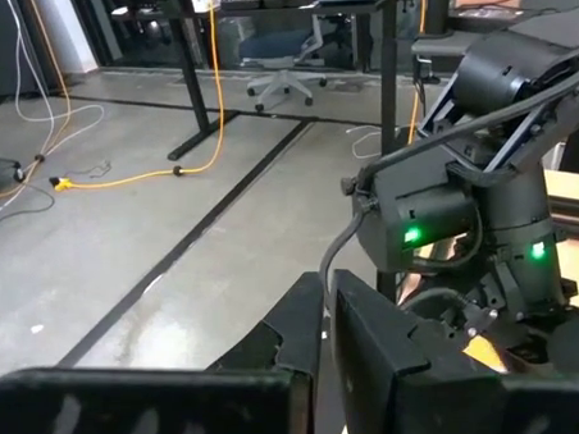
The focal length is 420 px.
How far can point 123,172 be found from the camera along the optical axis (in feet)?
8.731

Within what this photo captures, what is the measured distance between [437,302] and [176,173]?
2.432 meters

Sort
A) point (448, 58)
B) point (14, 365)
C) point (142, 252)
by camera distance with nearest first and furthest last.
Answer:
point (448, 58) < point (14, 365) < point (142, 252)

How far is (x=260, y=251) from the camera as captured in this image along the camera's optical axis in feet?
6.219

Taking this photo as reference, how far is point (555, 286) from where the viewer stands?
0.935 feet

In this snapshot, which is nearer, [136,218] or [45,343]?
[45,343]

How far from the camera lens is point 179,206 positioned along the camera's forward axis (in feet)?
7.468

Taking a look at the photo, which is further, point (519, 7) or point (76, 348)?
point (76, 348)

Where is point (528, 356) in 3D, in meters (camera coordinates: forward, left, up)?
(0.282, -0.163, -0.096)

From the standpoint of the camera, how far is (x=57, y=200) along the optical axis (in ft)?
8.229

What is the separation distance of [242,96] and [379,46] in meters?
1.166

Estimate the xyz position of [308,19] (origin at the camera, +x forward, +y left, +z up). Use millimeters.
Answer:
(3024, -135, 1445)

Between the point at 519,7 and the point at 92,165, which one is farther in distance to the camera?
the point at 92,165

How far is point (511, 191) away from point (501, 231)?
0.028 metres

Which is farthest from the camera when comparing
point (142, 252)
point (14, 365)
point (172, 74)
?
point (172, 74)

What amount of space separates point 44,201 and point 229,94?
1.692 meters

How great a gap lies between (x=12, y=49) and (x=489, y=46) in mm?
4529

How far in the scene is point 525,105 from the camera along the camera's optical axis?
23.0 cm

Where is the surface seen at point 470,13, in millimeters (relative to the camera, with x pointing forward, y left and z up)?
(917, -403, 454)

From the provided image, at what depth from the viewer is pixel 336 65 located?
3.450 m

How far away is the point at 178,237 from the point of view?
2.060 meters

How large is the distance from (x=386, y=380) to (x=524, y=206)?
0.257 metres

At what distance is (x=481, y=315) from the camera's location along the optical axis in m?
0.275
